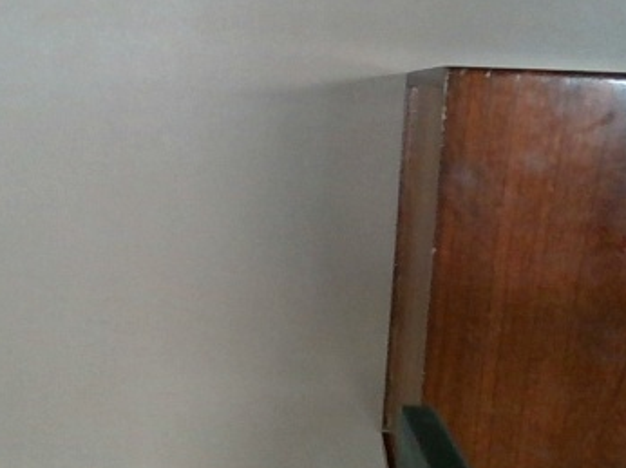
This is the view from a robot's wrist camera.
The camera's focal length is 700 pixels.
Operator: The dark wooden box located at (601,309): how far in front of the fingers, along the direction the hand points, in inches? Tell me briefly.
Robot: 10.2in in the pointing direction.
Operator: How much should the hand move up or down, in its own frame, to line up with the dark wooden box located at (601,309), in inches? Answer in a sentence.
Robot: Move 1.6in down.
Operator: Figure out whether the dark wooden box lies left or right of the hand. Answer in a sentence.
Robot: The answer is right.
